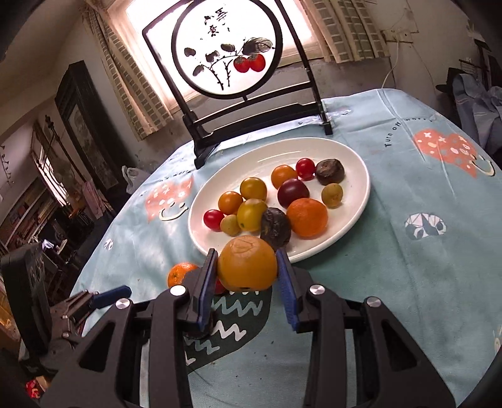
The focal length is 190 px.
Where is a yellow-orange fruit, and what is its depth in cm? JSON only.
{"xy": [247, 264], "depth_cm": 10.5}
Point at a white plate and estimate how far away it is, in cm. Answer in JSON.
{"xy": [351, 157], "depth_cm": 23.6}
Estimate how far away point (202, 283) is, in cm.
8.4
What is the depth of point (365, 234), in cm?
17.5
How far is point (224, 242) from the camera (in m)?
0.244
